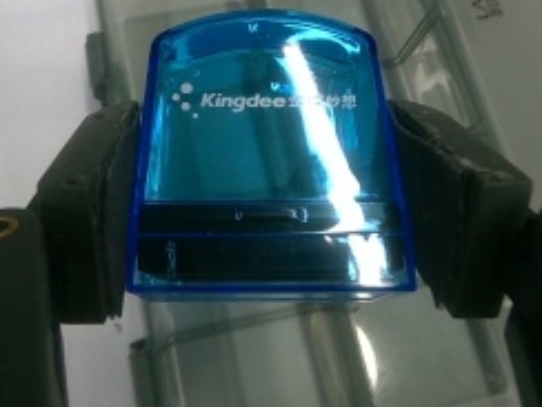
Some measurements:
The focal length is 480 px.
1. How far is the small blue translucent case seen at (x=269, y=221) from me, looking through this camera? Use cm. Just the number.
9
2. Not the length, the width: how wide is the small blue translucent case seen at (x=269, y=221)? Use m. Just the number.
0.05
